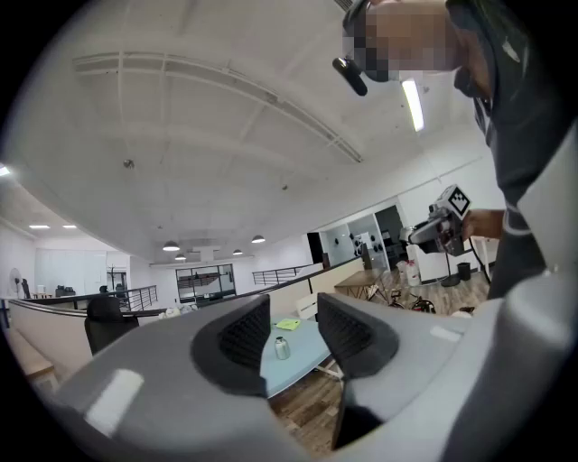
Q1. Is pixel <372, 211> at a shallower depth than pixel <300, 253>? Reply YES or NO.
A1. YES

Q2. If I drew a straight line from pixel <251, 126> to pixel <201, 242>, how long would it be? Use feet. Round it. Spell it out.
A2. twenty feet

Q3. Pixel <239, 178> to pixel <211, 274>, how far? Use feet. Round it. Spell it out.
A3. eighteen feet

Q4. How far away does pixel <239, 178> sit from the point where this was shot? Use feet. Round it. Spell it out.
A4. eleven feet

